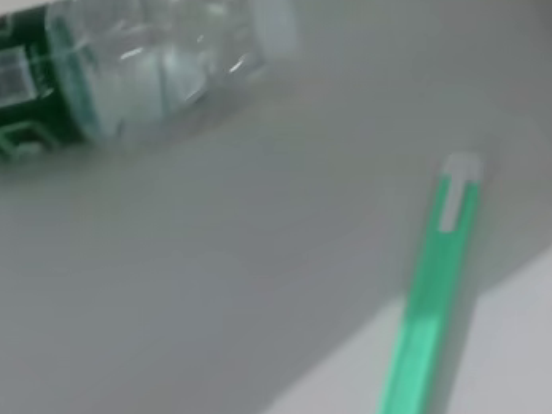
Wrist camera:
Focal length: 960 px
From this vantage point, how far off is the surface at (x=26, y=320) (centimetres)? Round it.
38 cm.
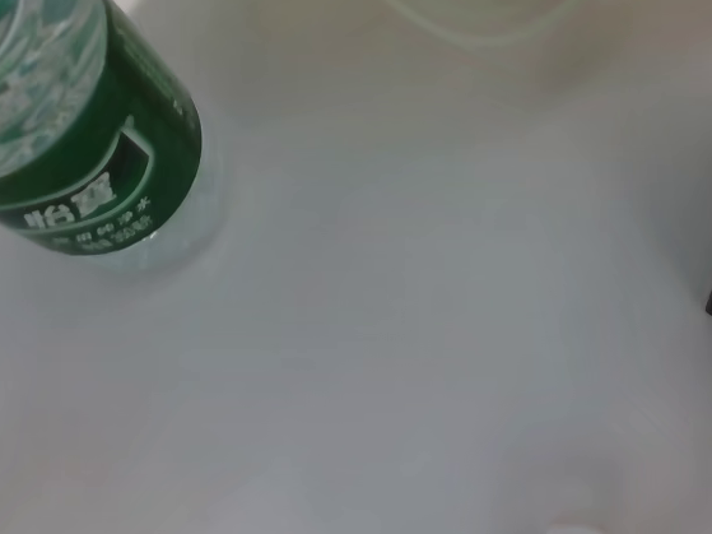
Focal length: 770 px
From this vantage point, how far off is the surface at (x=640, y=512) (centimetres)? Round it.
20 cm.
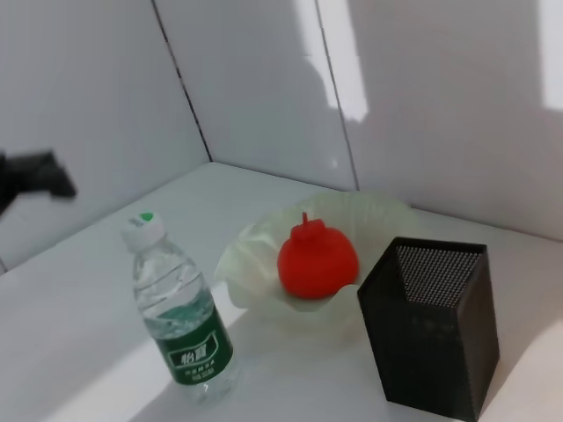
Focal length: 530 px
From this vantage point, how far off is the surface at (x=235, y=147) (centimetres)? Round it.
96 cm.
